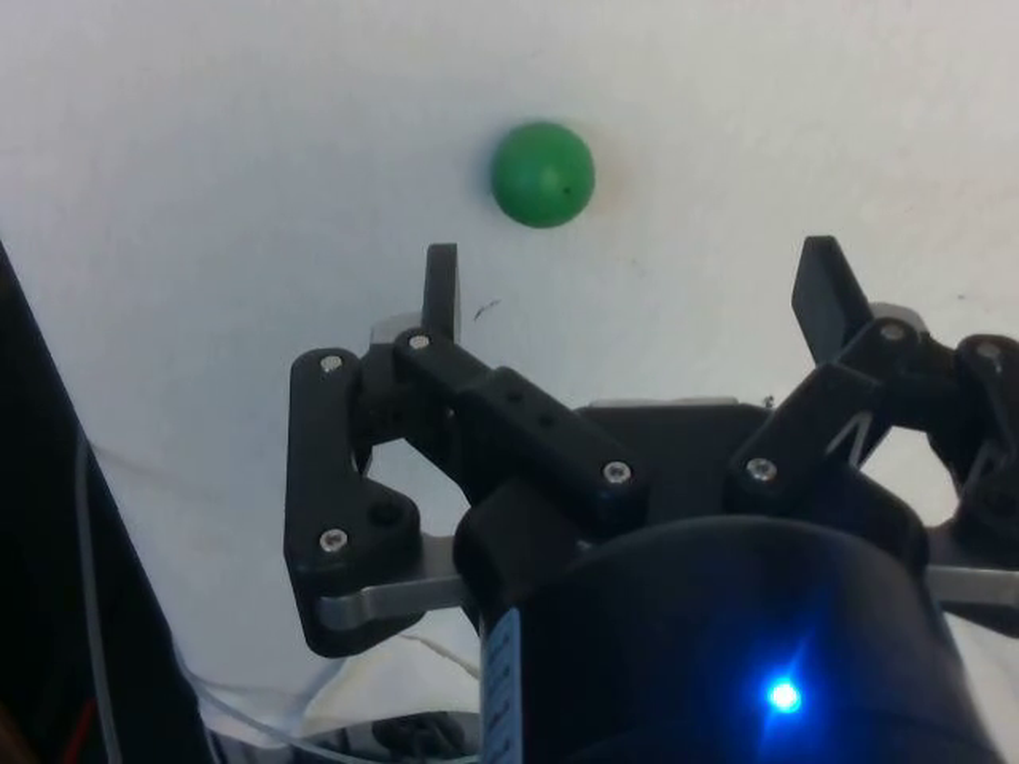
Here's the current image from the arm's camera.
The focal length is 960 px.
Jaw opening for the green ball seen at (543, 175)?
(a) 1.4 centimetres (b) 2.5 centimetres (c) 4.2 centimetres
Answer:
c
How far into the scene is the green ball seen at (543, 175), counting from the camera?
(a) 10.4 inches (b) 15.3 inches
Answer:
b
